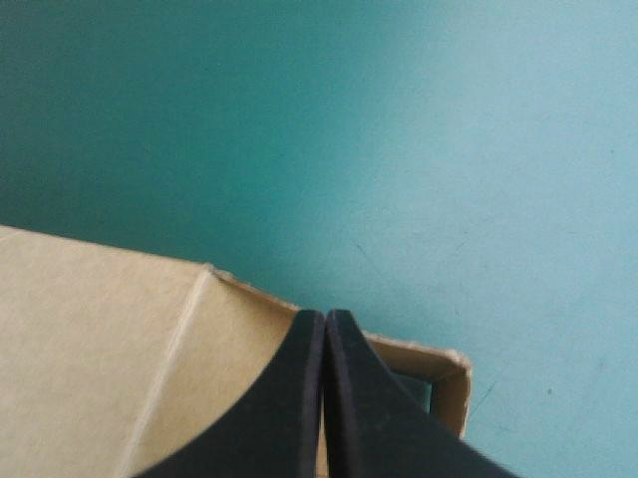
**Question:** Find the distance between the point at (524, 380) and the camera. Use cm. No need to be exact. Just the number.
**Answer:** 33

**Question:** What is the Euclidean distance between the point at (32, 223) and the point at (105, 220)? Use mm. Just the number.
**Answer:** 66

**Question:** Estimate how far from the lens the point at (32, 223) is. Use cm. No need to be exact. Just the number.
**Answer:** 42

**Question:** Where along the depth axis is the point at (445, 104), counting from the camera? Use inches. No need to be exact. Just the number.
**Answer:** 15

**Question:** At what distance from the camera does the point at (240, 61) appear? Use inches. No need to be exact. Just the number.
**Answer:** 16

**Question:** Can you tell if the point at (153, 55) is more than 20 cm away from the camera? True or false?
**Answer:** true

